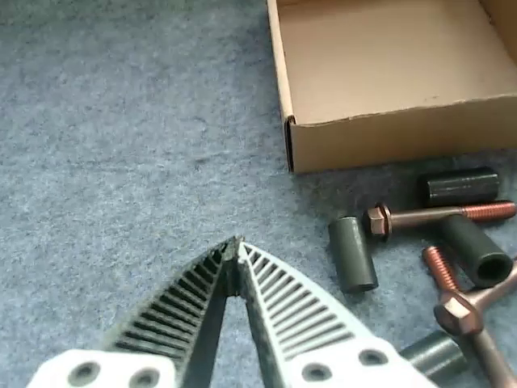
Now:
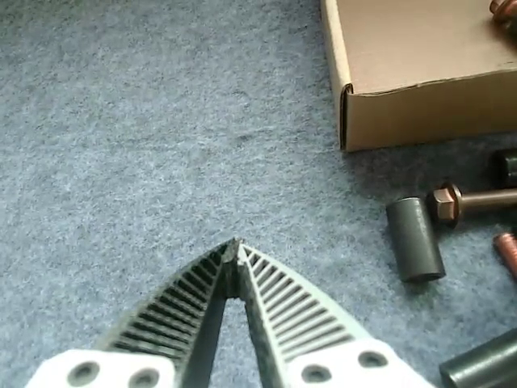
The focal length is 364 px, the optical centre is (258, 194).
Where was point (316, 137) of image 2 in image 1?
[267, 161]
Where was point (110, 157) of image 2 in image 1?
[70, 178]
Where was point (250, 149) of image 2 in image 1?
[206, 171]
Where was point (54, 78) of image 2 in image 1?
[14, 99]
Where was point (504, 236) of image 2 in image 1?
[430, 249]
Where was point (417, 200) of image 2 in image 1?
[354, 219]
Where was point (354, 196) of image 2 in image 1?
[301, 215]
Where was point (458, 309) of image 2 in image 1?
[390, 315]
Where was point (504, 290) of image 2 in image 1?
[429, 297]
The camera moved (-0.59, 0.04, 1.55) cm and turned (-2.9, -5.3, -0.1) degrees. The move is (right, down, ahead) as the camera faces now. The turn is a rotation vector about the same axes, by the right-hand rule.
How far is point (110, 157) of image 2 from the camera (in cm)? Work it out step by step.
In image 1: (70, 178)
Lens distortion: small
Without the rotation = (70, 178) rotated by (2.9, 5.3, 0.1) degrees = (110, 160)
Parallax in y = 160 - 157 = 3 px, too small to triangulate
Depth ≈ 23.2 cm
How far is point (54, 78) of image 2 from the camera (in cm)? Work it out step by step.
In image 1: (14, 99)
Lens distortion: small
Without the rotation = (14, 99) rotated by (2.9, 5.3, 0.1) degrees = (57, 84)
Parallax in y = 84 - 78 = 6 px, too small to triangulate
Depth ≈ 27.7 cm
